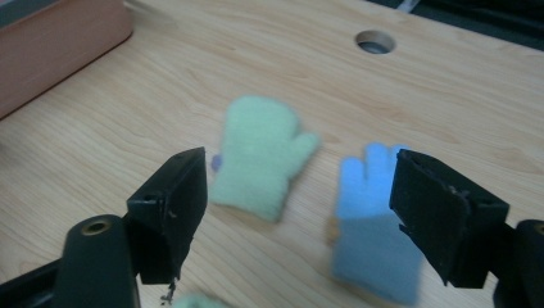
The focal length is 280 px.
Suppose the frame gets spun around a half turn. Would the green mitten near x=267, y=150 then be to the left or right of the blue glove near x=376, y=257?
Answer:
right
If the photo is flipped horizontally, on which side of the blue glove would the green mitten appear: left or right?
Answer:
right
If fog creeps into the image from the top edge, which of the blue glove or the green mitten is swallowed first?
Answer:
the green mitten
